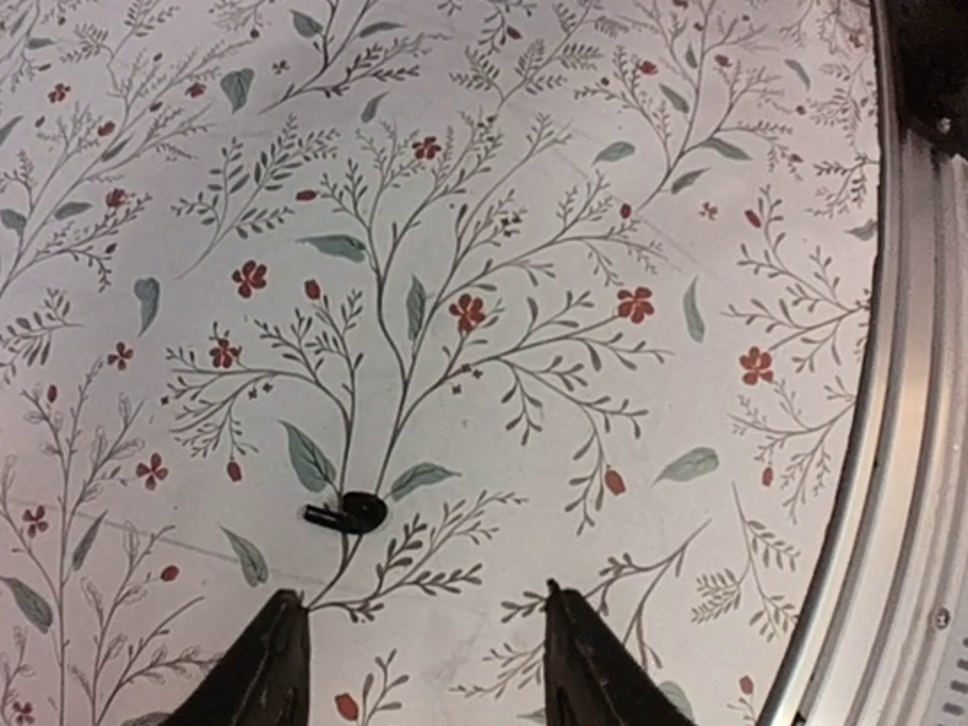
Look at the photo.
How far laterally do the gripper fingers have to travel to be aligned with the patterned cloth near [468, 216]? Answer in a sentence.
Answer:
With respect to the gripper tips, the lateral displacement of the patterned cloth near [468, 216] is 0.018 m to the right.
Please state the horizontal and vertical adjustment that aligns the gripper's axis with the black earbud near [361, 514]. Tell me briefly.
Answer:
Go 0.024 m to the left and 0.072 m down.
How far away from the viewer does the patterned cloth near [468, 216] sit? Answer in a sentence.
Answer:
The camera sees the patterned cloth near [468, 216] at a depth of 0.270 m.
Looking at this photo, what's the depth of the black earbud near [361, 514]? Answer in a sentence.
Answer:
From the viewpoint of this photo, the black earbud near [361, 514] is 0.213 m away.
